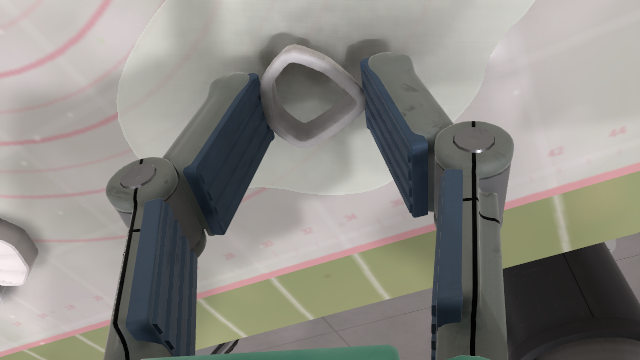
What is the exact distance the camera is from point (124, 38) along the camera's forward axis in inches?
5.44

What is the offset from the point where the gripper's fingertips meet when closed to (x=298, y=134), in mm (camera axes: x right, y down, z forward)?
(-5, 3, 13)

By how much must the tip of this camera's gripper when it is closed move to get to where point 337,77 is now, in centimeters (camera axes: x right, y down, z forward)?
(0.6, -1.1, -0.2)

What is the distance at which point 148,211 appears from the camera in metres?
0.090

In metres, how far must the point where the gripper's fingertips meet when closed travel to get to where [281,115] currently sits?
0.016

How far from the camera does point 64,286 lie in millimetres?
226

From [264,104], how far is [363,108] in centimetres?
2.8

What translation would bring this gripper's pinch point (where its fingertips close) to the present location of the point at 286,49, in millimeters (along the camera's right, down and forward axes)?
(-7, -19, -1)

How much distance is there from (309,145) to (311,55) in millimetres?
29

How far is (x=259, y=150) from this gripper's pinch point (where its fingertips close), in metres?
0.018

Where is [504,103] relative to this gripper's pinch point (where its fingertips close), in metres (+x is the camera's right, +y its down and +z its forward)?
(0.062, -0.008, 0.024)

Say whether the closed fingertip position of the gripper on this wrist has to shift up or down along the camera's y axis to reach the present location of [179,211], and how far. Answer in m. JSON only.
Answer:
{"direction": "down", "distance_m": 0.024}

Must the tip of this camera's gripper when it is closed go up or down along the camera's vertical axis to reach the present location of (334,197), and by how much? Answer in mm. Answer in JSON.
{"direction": "down", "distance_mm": 24}

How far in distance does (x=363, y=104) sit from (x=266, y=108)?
2.8 cm

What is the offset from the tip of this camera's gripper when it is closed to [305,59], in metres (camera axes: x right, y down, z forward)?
(-0.002, -0.015, -0.006)

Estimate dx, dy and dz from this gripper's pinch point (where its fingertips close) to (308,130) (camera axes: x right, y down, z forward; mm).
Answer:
(-2, 2, 15)

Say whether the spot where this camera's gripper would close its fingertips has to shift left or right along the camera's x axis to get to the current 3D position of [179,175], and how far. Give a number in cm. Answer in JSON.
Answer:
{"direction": "left", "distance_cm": 3.0}

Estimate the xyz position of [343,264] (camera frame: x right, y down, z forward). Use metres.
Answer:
(0.011, 0.039, 0.209)

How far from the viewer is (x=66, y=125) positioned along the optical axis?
0.526 feet

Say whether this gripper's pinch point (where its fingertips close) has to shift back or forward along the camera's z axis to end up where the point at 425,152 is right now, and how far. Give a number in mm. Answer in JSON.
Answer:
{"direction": "back", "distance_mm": 32}
